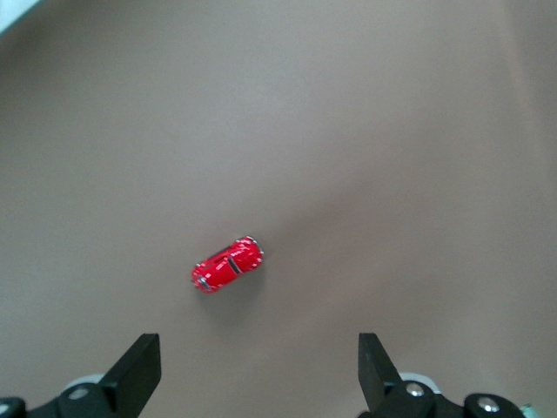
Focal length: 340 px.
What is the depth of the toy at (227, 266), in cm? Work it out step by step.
Physical size ≈ 4.5 cm
Opposite edges: (218, 251), (235, 279)
Size in the image = √((235 - 218)² + (279 - 251)²) = 33 px
Depth = focal length · physical size / size in the image = 340 · 4.5 / 33 = 46.4 cm
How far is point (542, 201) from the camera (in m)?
0.515
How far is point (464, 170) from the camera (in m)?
0.502
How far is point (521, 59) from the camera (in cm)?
47.6
